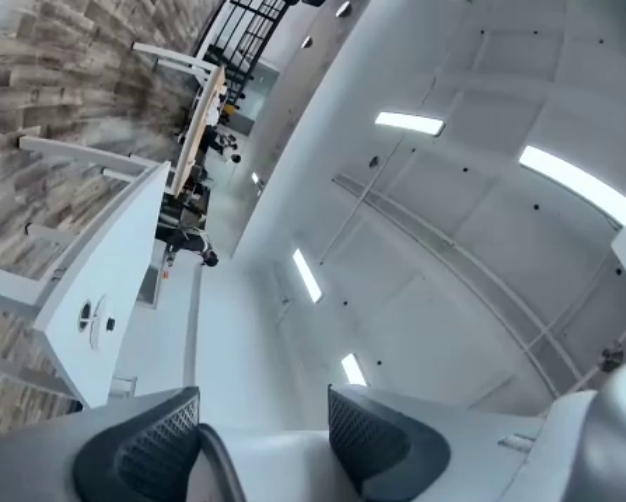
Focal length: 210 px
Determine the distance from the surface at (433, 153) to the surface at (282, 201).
Approx. 268.3 centimetres

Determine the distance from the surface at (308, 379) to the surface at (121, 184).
Approx. 345.5 centimetres

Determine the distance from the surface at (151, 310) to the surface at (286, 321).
Approx. 225.1 centimetres

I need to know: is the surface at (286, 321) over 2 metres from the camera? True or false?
True

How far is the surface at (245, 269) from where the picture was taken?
Approx. 467.2 centimetres

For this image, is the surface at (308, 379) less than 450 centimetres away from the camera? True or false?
True

